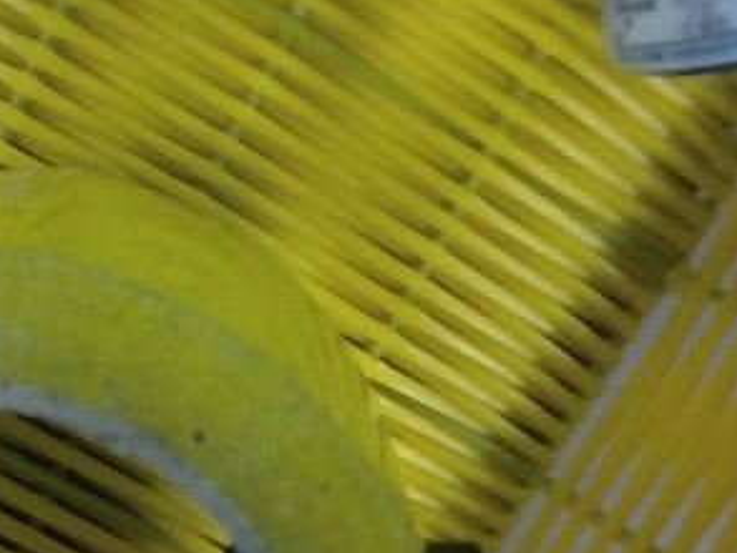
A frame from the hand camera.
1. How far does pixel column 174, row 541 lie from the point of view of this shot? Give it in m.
0.237 m
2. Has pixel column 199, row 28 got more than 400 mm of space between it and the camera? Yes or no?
no
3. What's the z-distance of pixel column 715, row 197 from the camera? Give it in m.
0.234 m
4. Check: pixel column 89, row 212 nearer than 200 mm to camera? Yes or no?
yes
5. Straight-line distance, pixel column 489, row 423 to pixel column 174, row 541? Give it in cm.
6.8 cm
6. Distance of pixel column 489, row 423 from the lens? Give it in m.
0.240 m
